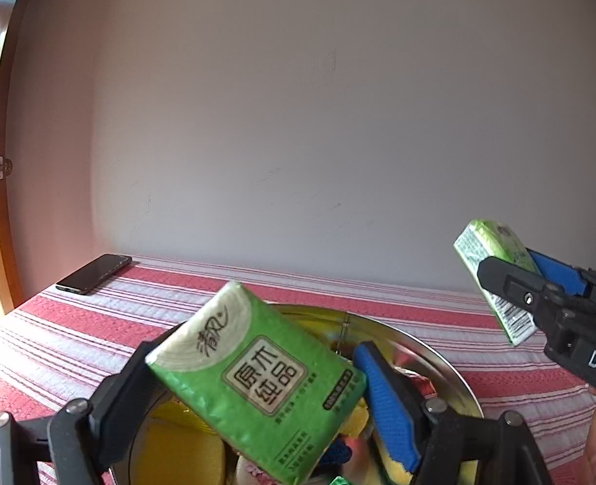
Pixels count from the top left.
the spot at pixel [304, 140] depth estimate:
49.9 cm.
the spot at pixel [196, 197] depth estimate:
53.0 cm.
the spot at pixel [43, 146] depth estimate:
49.1 cm.
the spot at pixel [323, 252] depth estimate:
55.3 cm.
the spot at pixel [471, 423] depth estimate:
6.6 cm.
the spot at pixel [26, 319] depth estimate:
26.4 cm.
